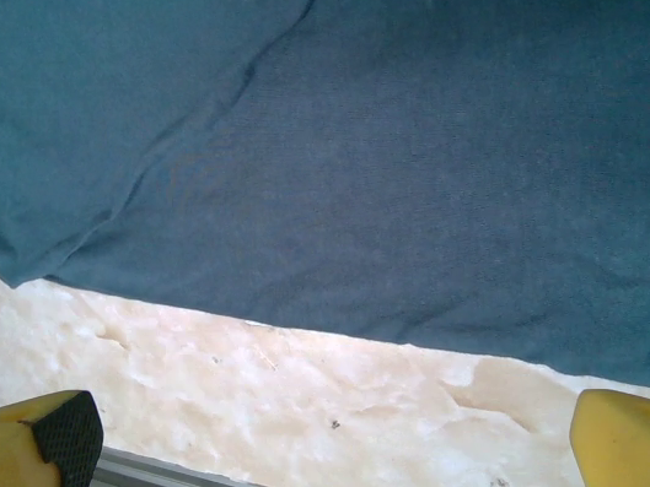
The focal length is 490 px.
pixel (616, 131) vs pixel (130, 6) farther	Pixel (130, 6).
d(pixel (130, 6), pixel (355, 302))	15.2 centimetres.
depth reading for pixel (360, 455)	21.9 centimetres.
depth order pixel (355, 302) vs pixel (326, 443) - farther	Pixel (326, 443).
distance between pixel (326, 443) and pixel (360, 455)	1.7 centimetres.
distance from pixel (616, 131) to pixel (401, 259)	7.9 centimetres.
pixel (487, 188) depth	15.5 centimetres.
